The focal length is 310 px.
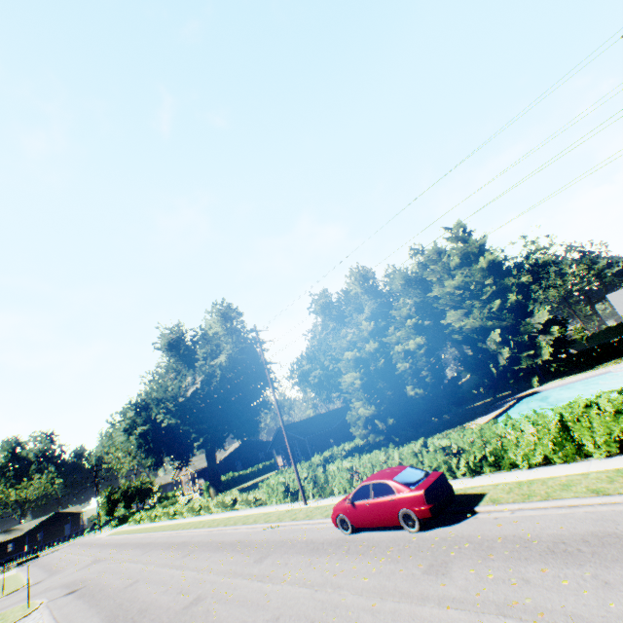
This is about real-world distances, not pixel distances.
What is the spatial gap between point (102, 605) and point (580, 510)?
1871 centimetres

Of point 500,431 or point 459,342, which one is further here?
point 459,342

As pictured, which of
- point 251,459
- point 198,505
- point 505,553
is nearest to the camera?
point 505,553

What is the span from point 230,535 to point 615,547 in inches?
724

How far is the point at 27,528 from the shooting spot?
72688 millimetres

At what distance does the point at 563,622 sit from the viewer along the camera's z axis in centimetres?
477

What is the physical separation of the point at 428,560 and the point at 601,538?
146 inches

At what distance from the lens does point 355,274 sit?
50.7m

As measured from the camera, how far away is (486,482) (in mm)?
11578

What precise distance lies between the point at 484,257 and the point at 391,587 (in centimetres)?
4539

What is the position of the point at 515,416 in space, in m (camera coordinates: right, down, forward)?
(19.81, 10.17, 30.27)

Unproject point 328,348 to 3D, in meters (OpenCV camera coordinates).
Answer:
(2.76, 5.91, 50.41)

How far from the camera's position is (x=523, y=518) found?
829 cm

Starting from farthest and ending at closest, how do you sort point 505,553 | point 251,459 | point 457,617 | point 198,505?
1. point 251,459
2. point 198,505
3. point 505,553
4. point 457,617

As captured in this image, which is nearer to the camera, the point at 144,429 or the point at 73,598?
the point at 73,598

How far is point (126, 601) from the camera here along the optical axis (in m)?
13.2

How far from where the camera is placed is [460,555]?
759 centimetres

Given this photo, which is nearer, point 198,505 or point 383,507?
point 383,507

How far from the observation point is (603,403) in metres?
10.0

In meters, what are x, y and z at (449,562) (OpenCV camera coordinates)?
(3.31, 6.02, 7.48)

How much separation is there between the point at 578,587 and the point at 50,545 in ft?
298

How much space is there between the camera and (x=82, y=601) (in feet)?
51.3

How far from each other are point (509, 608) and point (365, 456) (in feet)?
38.7
